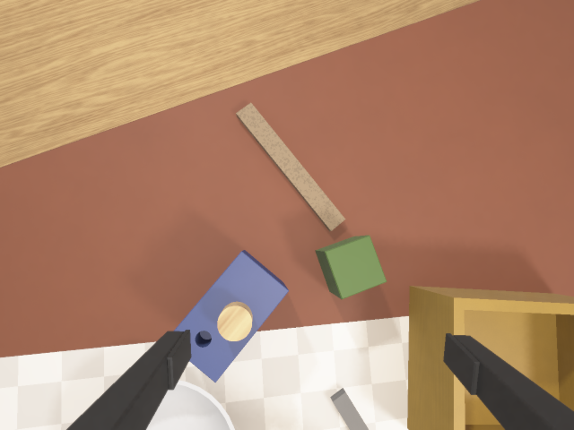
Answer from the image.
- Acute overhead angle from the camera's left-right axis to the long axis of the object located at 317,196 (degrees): 51 deg
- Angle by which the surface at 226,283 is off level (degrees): 0 deg
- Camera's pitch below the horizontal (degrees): 82 deg
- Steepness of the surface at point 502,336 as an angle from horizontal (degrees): 0 deg
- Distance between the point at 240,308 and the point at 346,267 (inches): 3 inches
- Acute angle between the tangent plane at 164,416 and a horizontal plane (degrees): 0 deg
